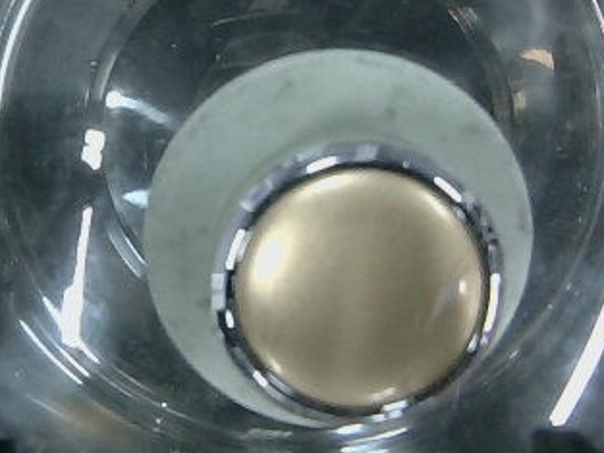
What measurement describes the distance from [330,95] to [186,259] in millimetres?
40

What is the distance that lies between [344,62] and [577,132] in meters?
0.126

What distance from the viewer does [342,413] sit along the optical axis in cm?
15.0

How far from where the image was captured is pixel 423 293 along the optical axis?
144 millimetres

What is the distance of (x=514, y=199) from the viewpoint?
0.169 meters

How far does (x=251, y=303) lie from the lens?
144mm

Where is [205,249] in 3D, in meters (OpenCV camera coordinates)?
(-0.017, 0.004, 0.161)

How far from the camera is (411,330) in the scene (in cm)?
14.5

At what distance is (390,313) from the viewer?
0.472 ft

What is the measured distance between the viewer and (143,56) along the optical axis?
267mm

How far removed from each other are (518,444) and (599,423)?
0.071 feet

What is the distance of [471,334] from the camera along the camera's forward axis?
146mm

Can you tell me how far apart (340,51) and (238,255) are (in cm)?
4.3

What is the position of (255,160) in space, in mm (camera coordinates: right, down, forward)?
(-8, -12, 158)

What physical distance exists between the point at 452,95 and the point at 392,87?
1.2cm

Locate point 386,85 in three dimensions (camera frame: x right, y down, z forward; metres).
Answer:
(0.015, -0.025, 0.159)

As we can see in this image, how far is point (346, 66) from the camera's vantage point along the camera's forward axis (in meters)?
0.159
